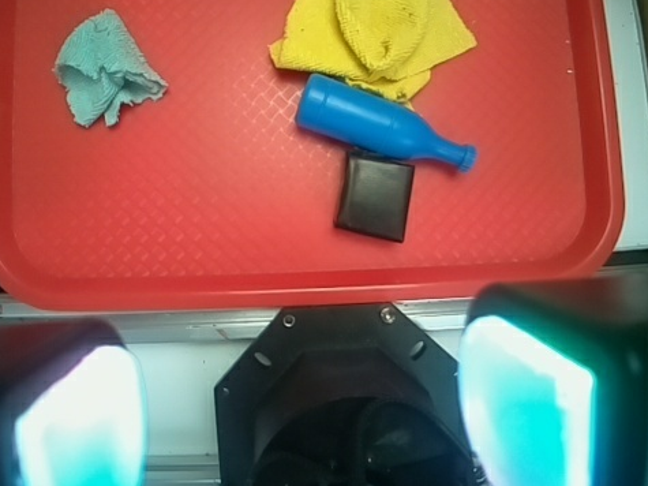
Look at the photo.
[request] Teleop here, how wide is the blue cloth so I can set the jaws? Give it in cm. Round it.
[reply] approx. 6 cm
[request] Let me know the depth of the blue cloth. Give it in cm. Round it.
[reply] approx. 26 cm
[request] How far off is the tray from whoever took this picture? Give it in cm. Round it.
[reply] approx. 28 cm
